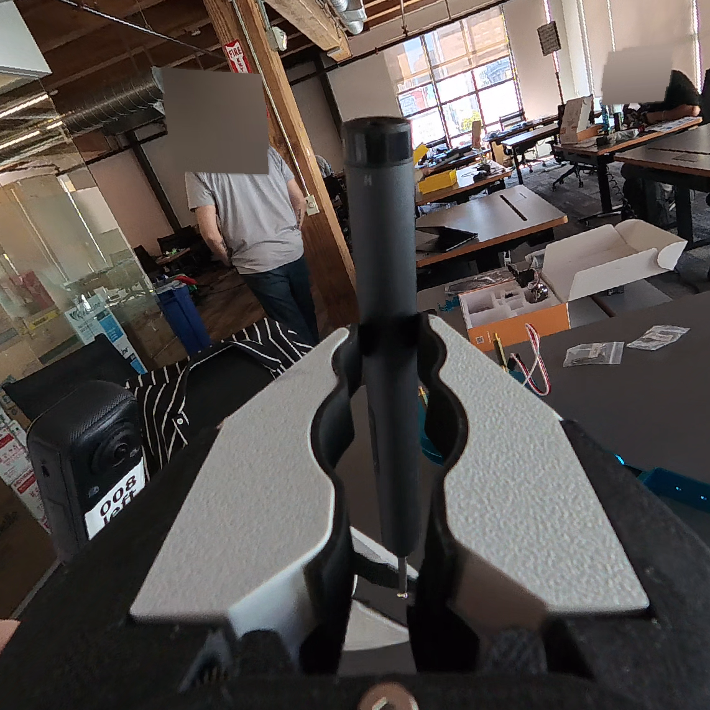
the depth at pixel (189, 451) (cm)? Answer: 9.1 centimetres
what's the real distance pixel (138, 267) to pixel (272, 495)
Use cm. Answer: 431.6 centimetres
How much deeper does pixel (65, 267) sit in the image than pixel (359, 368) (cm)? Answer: 317.5 centimetres
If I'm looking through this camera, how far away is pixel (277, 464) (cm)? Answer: 8.7 centimetres
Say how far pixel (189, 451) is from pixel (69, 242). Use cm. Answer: 384.1 centimetres
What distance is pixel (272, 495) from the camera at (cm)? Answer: 8.1 centimetres
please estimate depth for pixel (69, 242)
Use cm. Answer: 341.3 centimetres
